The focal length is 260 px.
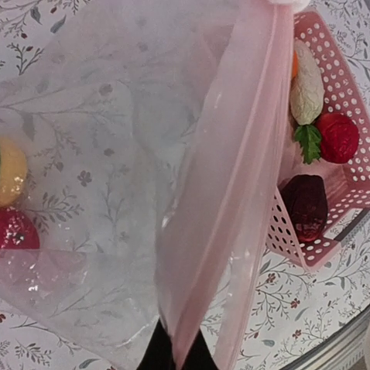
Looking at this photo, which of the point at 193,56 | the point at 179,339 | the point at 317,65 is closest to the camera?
the point at 179,339

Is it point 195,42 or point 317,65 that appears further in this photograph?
point 317,65

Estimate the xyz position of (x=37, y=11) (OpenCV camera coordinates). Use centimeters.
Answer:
(-19.1, -22.7, 25.5)

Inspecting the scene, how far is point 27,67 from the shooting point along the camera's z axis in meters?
0.25

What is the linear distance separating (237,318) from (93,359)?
7.78 inches

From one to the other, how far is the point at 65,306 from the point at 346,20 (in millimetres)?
716

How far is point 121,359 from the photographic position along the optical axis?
0.28 metres

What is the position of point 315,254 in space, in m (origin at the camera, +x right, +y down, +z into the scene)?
(0.154, 0.083, 0.279)

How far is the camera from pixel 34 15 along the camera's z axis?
254 mm

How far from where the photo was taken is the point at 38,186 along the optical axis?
26.0 cm

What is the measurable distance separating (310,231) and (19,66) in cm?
39.8

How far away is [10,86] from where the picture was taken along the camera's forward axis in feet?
0.82

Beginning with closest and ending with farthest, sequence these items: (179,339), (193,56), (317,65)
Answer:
(179,339) < (193,56) < (317,65)

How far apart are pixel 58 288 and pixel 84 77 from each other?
247 millimetres

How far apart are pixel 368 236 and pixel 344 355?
10.13 inches

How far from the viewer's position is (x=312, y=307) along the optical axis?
0.37 metres

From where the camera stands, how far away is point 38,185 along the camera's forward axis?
0.854 ft

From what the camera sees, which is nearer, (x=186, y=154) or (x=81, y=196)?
(x=81, y=196)

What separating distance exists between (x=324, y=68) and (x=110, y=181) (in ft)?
1.11

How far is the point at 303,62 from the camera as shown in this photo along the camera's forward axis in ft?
1.01

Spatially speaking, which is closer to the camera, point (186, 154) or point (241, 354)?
point (186, 154)

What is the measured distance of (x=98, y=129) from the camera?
0.28 metres

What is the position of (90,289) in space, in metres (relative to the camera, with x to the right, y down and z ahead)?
(-0.108, 0.120, 0.274)
